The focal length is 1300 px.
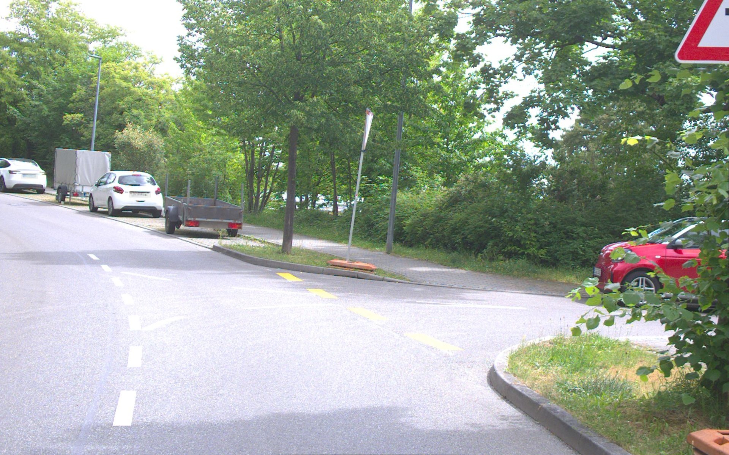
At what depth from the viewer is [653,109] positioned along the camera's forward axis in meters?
28.1

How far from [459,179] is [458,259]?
28.8 ft

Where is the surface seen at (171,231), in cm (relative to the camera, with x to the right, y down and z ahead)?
(-516, 22, 3515)

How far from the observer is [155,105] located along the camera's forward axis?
59125 millimetres

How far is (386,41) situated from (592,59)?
6040mm

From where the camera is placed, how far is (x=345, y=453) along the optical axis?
7.90 metres

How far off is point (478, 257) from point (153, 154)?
3018 cm

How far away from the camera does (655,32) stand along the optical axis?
28.1 m

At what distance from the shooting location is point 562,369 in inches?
450

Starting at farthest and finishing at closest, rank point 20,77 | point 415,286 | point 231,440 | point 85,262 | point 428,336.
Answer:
1. point 20,77
2. point 85,262
3. point 415,286
4. point 428,336
5. point 231,440

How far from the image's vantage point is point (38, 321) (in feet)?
49.1

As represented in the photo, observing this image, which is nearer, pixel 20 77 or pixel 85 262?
pixel 85 262

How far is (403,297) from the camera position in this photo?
64.5 feet

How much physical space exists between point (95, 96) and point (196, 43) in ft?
114

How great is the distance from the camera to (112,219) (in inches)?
1584

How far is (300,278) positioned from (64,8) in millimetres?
51746

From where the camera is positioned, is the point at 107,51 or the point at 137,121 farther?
the point at 107,51

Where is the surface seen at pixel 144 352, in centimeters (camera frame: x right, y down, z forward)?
(-207, 122, 1236)

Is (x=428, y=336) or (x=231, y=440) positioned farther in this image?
(x=428, y=336)

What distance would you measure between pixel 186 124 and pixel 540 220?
2748 centimetres

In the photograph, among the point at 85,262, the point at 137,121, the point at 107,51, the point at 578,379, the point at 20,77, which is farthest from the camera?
the point at 107,51

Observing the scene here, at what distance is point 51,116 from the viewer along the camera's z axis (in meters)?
62.8

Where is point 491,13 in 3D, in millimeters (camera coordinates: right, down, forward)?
(2721, -4383, 27409)
